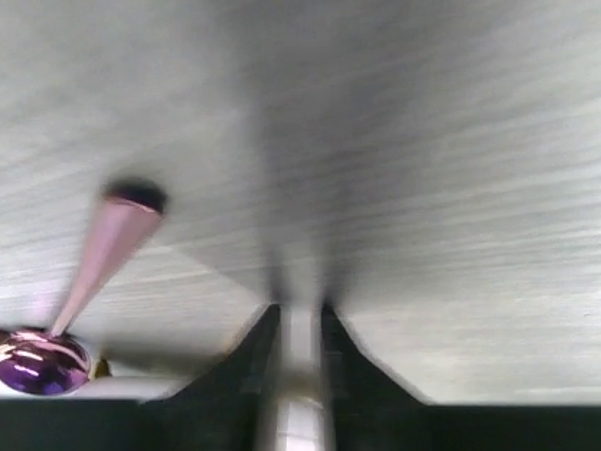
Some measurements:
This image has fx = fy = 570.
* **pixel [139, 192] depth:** 99 mm
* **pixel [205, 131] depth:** 78 mm
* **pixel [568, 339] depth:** 143 mm
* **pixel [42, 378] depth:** 229 mm
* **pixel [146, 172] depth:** 92 mm
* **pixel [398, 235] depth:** 100 mm
